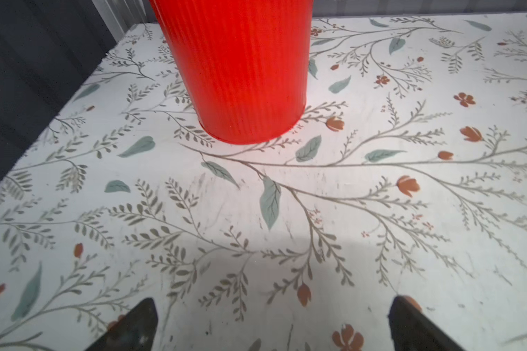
* **the red cup located at (238, 59) along-axis offset from the gripper tips:** 0.096 m
* **Up/down (gripper camera) from the gripper axis to the red cup located at (238, 59):** Up
* **the red cup located at (238, 59) lateral position vs fingertips:** Left 0.019 m
